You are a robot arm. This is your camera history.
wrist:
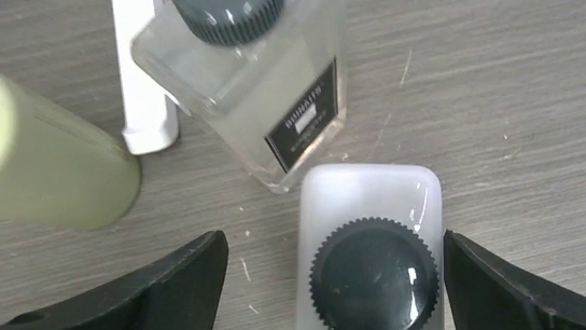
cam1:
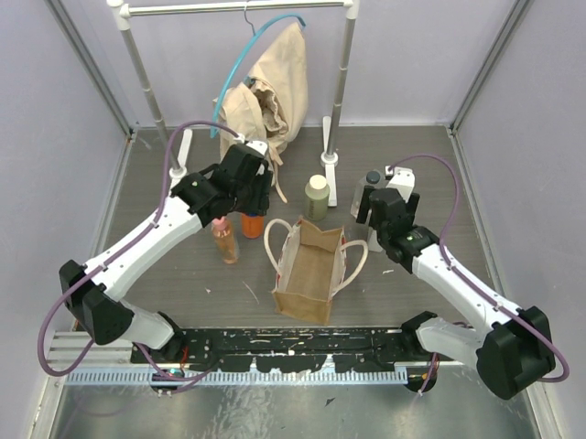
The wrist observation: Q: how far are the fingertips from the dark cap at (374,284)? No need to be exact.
4 centimetres
